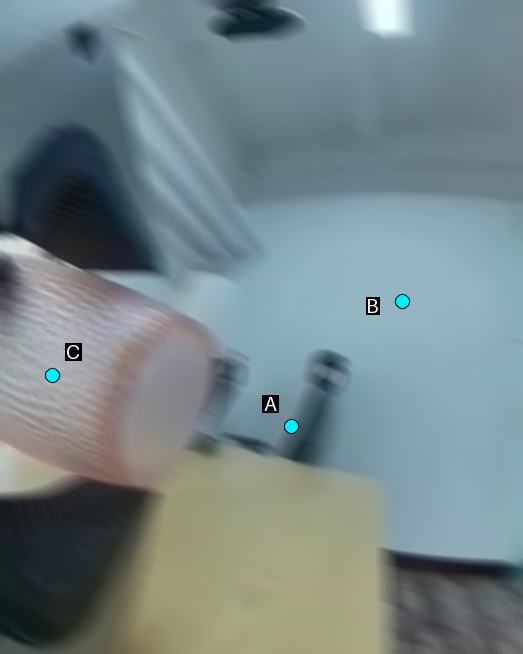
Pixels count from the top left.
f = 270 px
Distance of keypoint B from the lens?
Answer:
1.5 metres
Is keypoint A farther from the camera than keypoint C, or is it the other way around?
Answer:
keypoint A
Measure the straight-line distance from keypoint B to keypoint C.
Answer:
1.7 metres
